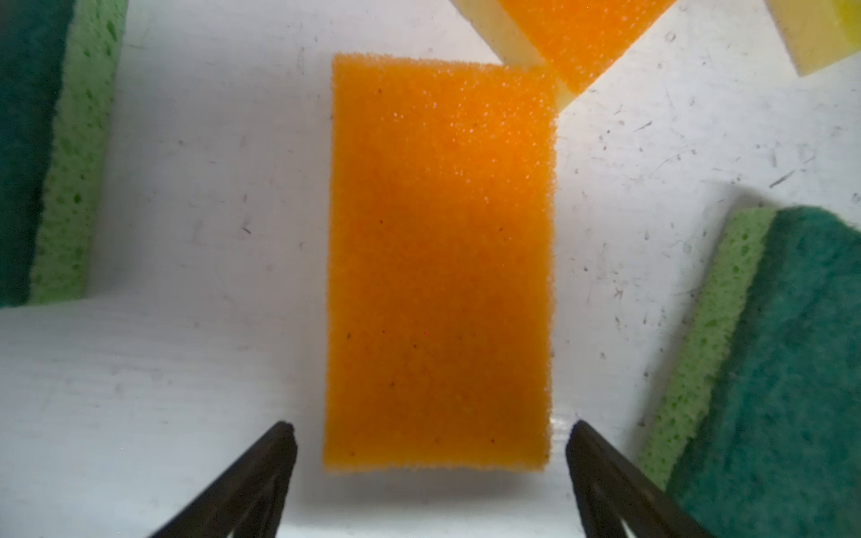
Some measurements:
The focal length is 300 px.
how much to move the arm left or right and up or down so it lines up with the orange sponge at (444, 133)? Right 6 millimetres, up 79 millimetres.
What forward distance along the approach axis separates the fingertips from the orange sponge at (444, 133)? Approx. 38 millimetres.
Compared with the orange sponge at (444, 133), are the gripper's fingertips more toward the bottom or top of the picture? Bottom.
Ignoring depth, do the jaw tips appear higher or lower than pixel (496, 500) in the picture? Higher.
